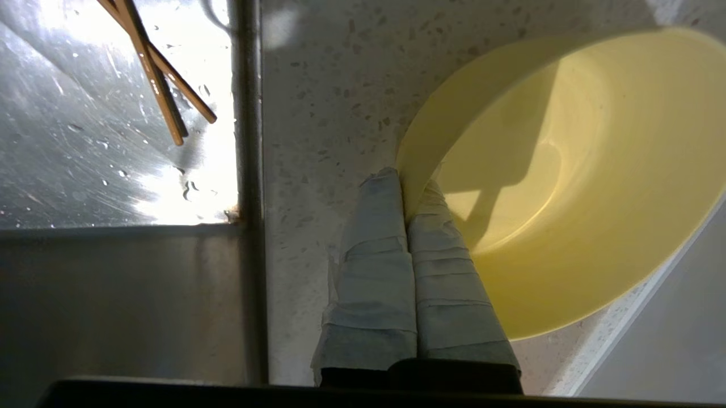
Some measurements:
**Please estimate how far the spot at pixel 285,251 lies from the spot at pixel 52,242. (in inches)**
12.6 in or so.

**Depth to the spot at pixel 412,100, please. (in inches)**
Approximately 5.4 in.

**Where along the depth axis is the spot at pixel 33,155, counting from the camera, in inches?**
Around 12.4 in.

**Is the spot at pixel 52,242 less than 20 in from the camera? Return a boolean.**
true

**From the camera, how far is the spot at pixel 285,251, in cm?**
Its depth is about 16.5 cm.

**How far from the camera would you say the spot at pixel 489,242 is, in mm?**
186 mm, roughly.

